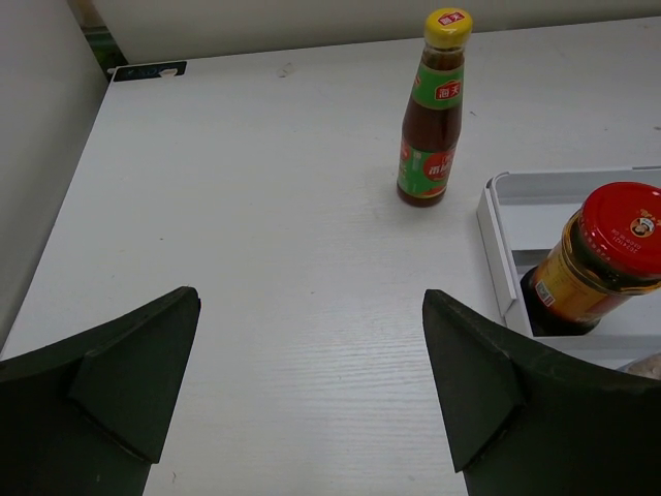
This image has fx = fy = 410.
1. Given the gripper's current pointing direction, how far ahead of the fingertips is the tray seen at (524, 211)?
21.2 cm or so.
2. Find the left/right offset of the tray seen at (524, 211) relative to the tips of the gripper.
20.9 cm right to line up with the tray seen at (524, 211).
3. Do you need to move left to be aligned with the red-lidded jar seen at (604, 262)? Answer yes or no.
No
